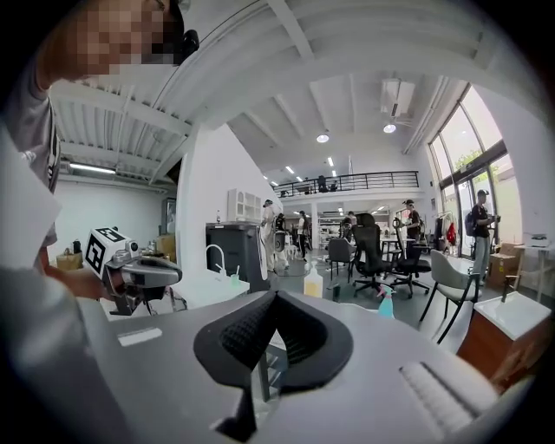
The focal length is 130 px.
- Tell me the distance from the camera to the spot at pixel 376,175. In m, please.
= 5.04
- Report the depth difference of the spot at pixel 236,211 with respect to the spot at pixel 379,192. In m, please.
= -2.04
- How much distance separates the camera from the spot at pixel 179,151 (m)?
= 1.82
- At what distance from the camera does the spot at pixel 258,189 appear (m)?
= 3.90
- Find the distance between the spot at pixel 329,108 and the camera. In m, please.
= 4.13
